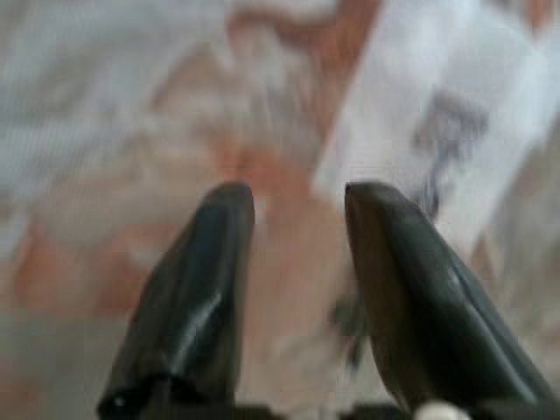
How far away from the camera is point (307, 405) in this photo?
0.195 meters

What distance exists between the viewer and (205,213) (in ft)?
0.272

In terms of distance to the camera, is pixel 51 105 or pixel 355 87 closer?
pixel 51 105

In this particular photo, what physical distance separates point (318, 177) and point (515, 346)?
0.088 m

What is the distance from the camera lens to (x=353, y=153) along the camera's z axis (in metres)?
0.138

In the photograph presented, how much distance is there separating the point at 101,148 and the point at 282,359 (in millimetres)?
126

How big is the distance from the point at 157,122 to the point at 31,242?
0.192 feet

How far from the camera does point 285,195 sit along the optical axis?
0.137m

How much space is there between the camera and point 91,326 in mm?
133

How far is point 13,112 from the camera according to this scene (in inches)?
3.97

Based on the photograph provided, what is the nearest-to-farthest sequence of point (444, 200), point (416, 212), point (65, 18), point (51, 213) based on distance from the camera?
point (416, 212) → point (65, 18) → point (51, 213) → point (444, 200)

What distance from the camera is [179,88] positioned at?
4.41 inches

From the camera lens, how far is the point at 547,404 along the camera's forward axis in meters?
0.057

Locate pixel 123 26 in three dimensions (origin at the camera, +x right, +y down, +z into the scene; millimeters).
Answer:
(-44, -51, 99)

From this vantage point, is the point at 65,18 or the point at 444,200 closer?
the point at 65,18

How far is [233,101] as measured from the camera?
119 millimetres

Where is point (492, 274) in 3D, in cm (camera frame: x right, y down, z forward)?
(11.9, 3.8, 19.5)

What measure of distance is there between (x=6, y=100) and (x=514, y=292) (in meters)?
0.254

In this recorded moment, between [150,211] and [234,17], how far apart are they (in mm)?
70

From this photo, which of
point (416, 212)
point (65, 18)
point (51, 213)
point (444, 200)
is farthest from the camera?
point (444, 200)

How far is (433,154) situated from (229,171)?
84 millimetres

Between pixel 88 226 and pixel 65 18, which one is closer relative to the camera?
pixel 65 18

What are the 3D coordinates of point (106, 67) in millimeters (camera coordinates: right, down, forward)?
(-50, -41, 102)
